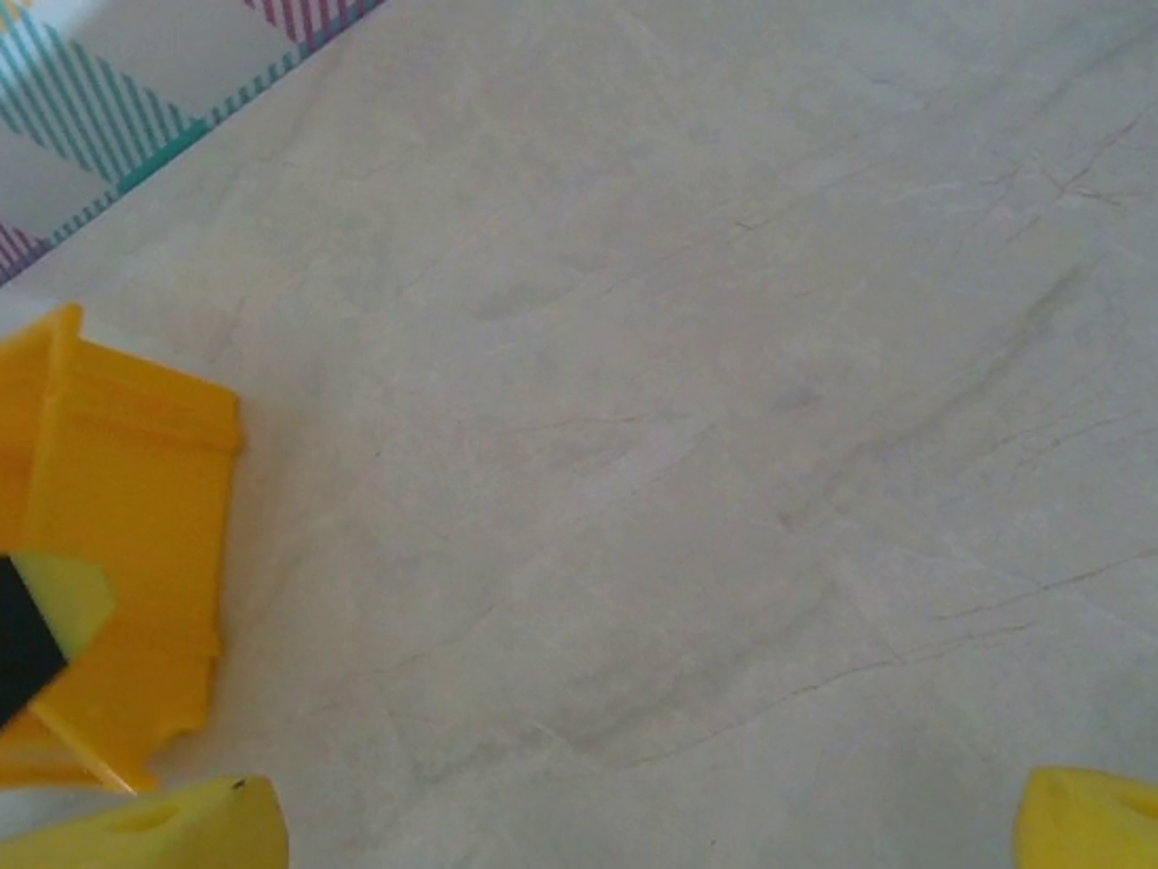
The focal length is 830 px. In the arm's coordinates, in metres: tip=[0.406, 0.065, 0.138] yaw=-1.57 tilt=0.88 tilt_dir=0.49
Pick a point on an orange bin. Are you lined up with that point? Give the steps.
Orange bin: pixel (117, 543)
Where the gripper would land if it went straight down: (906, 778)
Offset right in the picture: about -0.268 m
Offset up in the picture: about 0.082 m
Picture right, in the arm's axes = (cos(yaw), sin(yaw)) = (cos(-1.57), sin(-1.57)) = (0.001, -1.000)
Picture up, in the arm's axes = (-sin(yaw), cos(yaw)) = (1.000, 0.001)
Move = offset right * picture right + offset up * picture up = -0.268 * (0.001, -1.000) + 0.082 * (1.000, 0.001) = (0.082, 0.268) m
New position = tip + move = (0.406, 0.065) + (0.082, 0.268) = (0.488, 0.333) m
Length of the move = sqrt(0.082^2 + 0.268^2) = 0.280 m
Lined up (within 0.02 m)? 0.280 >= 0.02, so no
